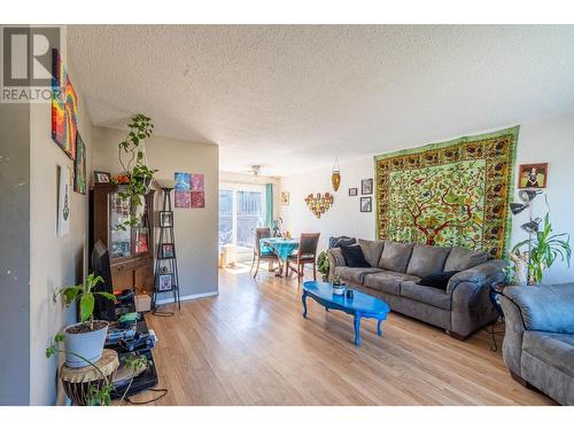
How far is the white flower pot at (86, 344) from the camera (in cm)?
132.0
